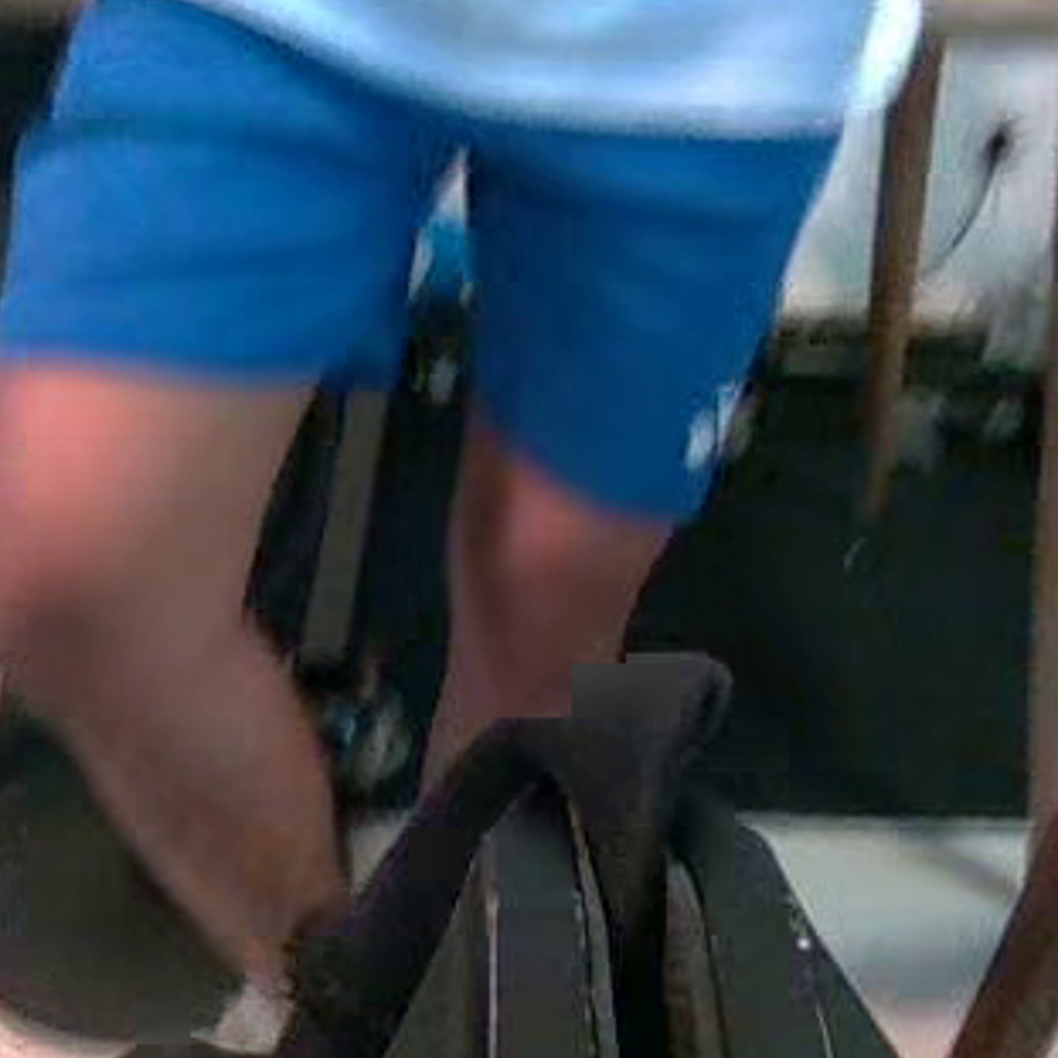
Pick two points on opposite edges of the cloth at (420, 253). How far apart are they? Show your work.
Physical span ~ 33.2 cm
Endpoints: (21, 161), (763, 332)
Span in pixels = sqrt((763 - 21)**2 + (332 - 161)**2) = 761 px
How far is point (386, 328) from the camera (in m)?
0.635
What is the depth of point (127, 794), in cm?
65.2
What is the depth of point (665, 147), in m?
0.568
